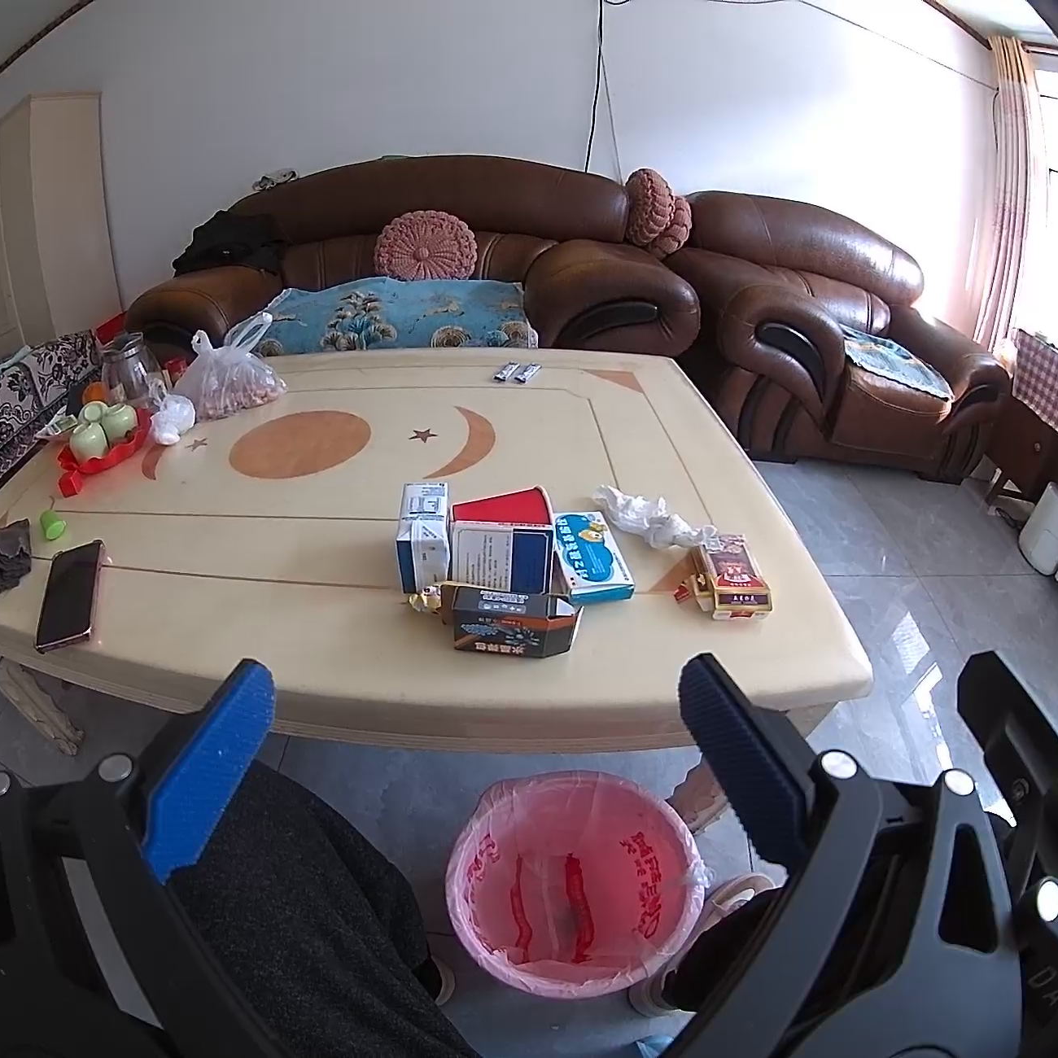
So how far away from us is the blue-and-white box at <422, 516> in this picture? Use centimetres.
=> Around 42.3 centimetres
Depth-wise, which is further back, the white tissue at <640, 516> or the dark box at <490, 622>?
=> The white tissue
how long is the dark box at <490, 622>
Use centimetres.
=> Around 9.4 centimetres
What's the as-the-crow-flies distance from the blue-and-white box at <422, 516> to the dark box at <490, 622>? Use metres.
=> Around 0.114 metres
